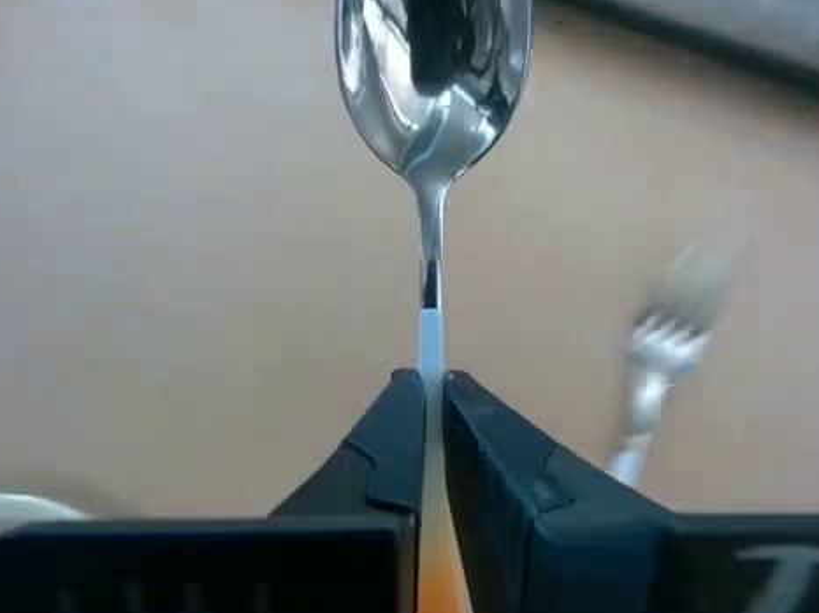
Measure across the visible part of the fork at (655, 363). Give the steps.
True span: about 9.8 cm
Endpoints: (622, 430), (713, 248)
Span in the image = sqrt((713 - 622)^2 + (430 - 248)^2) = 203 px
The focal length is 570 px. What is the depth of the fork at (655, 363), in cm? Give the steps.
Depth = focal length * true span / span in the image = 570 * 9.8 / 203 = 27.5 cm
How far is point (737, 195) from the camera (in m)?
0.271
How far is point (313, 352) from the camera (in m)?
0.264
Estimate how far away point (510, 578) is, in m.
0.066
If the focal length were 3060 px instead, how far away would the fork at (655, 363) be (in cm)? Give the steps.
Depth = focal length * true span / span in the image = 3060 * 9.8 / 203 = 147.7 cm
